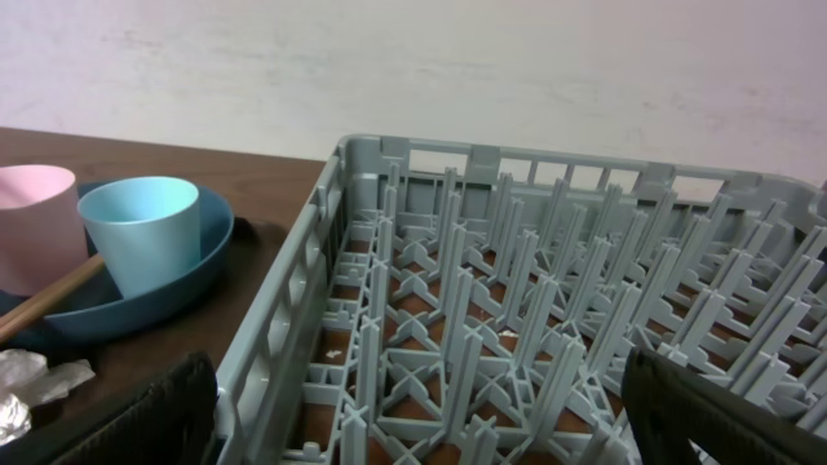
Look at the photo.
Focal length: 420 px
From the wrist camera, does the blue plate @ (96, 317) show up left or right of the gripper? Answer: left
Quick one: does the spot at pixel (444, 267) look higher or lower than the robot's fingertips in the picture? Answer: higher
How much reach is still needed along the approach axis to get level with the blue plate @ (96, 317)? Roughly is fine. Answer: 14 cm
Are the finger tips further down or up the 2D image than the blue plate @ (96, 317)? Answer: down
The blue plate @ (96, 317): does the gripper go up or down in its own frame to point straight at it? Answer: down
